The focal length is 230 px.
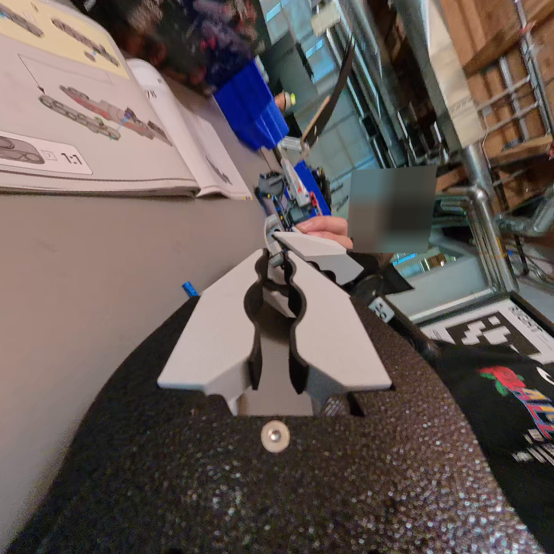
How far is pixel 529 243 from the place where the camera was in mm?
3088

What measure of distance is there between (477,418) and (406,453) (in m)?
0.351

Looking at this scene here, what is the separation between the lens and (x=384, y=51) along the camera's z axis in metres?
4.463

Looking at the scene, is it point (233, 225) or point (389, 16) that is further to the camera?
point (389, 16)

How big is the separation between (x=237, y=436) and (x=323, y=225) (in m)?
0.219

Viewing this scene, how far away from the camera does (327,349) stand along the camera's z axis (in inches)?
2.92

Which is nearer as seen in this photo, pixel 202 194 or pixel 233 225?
pixel 202 194

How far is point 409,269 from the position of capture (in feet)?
15.870

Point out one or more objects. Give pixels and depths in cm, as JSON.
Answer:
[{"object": "partly built lego model", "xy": [290, 198], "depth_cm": 41.5}, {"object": "grey table", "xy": [90, 269], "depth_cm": 10.8}, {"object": "small blue pin", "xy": [189, 289], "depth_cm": 15.5}, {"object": "open instruction booklet", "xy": [90, 120], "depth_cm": 13.9}]

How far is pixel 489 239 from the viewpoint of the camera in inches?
122.27

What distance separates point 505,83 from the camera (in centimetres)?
295.5

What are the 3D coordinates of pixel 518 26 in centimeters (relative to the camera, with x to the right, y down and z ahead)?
(229.5, -238.5, 221.0)

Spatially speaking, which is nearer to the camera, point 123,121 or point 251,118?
point 123,121

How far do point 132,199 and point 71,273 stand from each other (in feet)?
0.233

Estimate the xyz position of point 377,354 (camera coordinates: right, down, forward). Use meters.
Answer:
(0.031, 0.024, 0.073)

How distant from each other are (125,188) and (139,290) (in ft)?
0.213

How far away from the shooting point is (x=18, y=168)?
0.096 m

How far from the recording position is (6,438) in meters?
0.066
